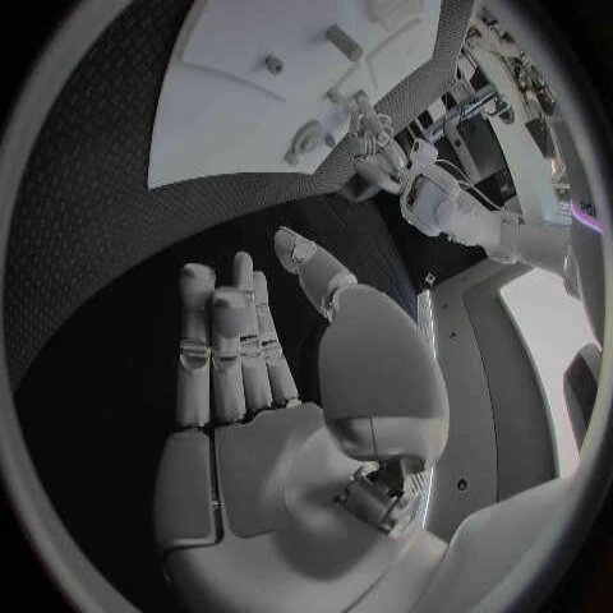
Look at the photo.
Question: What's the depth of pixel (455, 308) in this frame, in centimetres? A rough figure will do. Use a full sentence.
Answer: The z-distance from the camera to pixel (455, 308) is 186 cm.

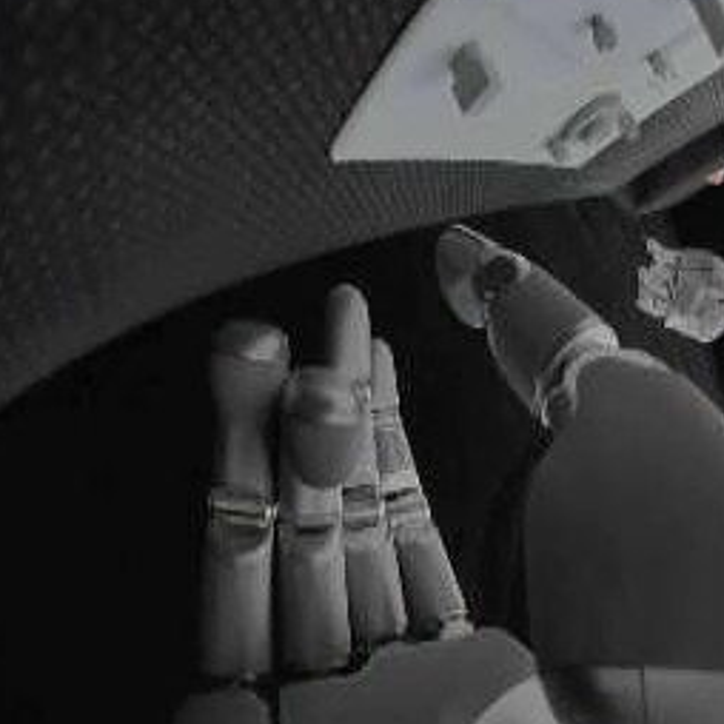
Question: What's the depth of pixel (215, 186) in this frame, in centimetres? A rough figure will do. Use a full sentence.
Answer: The z-distance from the camera to pixel (215, 186) is 19 cm.

